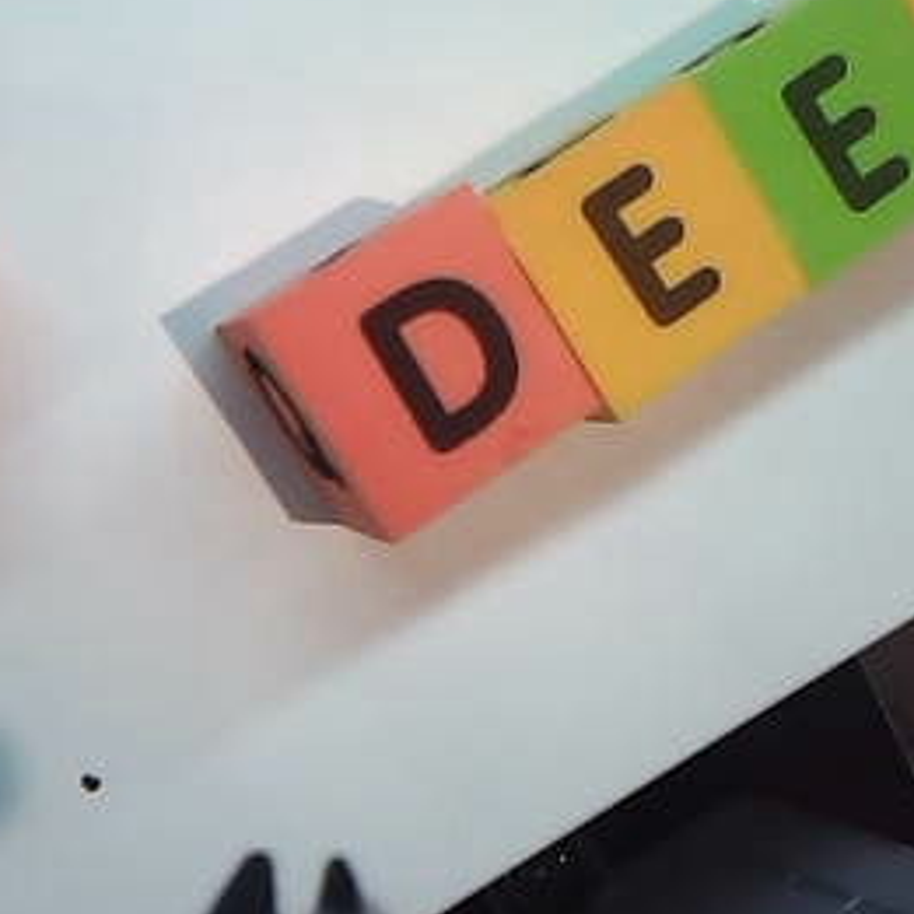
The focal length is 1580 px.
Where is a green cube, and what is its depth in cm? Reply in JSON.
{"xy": [842, 113], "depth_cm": 32.4}
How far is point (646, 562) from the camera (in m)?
0.361
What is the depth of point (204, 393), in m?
0.337
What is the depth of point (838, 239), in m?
0.322
